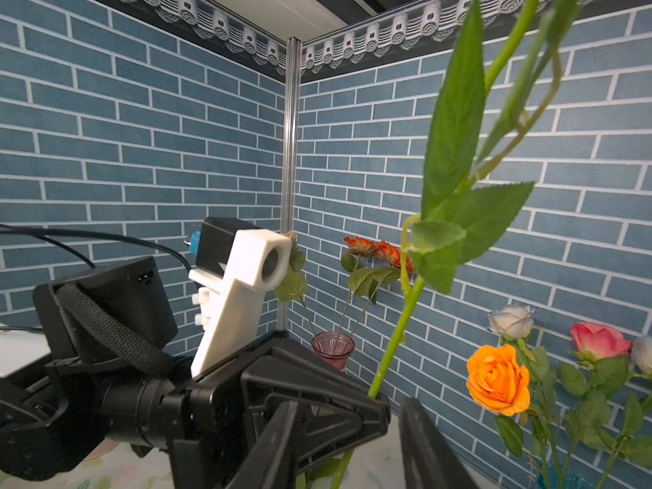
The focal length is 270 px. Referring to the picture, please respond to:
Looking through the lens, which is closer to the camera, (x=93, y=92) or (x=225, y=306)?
(x=225, y=306)

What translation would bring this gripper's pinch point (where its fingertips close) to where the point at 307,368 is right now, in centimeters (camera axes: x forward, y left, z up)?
(6.9, 1.7, -1.5)

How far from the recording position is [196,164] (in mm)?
766

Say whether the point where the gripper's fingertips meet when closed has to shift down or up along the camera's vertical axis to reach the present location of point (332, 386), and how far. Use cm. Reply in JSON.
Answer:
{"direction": "down", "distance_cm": 2.0}

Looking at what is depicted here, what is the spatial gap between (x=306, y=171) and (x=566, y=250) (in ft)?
2.307

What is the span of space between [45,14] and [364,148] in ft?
2.176

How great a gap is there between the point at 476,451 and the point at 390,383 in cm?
24.2

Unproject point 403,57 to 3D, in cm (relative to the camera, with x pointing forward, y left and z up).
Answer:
(64.8, -18.5, 40.9)

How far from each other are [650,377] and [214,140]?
993 mm

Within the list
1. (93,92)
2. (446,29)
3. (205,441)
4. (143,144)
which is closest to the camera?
(205,441)

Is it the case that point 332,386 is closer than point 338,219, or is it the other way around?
point 332,386

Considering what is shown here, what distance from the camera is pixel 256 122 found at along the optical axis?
86.1 centimetres

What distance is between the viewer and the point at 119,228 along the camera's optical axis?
0.675m

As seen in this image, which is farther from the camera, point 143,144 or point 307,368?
point 143,144

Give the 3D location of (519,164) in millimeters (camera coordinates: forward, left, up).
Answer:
(510, -373, 143)

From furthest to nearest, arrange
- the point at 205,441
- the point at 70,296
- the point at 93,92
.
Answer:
the point at 93,92 > the point at 70,296 > the point at 205,441

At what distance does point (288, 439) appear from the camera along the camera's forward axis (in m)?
0.077

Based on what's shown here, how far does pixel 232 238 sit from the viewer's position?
157 mm

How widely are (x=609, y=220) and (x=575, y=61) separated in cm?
25.7

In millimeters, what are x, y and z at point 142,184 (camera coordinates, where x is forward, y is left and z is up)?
(692, 434, 132)

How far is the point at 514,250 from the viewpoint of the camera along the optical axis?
52.8cm

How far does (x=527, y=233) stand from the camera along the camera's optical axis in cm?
51.0

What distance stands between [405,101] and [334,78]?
248 mm

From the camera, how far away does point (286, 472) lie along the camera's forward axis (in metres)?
0.075

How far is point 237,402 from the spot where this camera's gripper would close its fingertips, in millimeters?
83

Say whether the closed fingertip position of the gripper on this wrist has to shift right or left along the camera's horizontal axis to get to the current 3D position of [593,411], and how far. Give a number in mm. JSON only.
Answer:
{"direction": "right", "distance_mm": 387}

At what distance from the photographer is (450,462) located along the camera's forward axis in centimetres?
6.4
